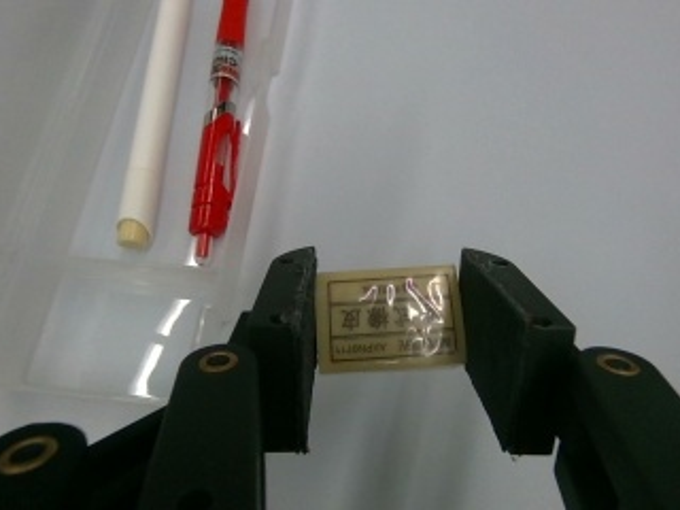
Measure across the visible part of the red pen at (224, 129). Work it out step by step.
Physical size ≈ 1.3 cm
Edge pixels: (204, 126), (240, 132)
Apparent size = sqrt((240 - 204)^2 + (132 - 126)^2) = 36 px
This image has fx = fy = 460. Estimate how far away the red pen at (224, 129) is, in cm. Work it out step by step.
Distance = focal length * physical size / apparent size = 460 * 1.3 / 36 = 16.6 cm
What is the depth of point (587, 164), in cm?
17.3
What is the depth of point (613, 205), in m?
0.167
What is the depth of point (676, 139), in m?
0.175
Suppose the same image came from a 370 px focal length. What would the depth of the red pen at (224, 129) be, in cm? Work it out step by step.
Distance = focal length * physical size / apparent size = 370 * 1.3 / 36 = 13.4 cm
